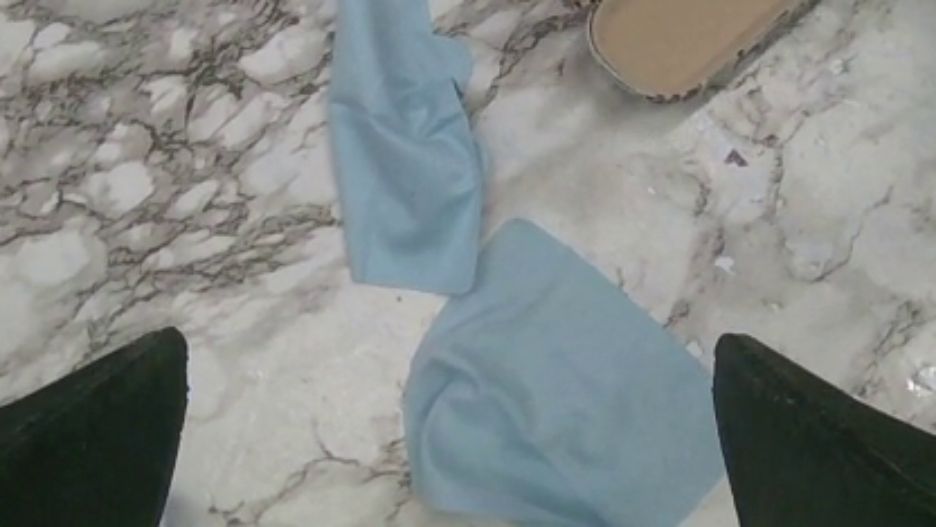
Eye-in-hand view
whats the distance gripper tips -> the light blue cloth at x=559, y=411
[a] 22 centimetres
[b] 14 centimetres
a
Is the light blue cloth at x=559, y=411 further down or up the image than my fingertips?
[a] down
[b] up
a
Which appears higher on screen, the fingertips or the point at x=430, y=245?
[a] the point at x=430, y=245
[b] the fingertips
a
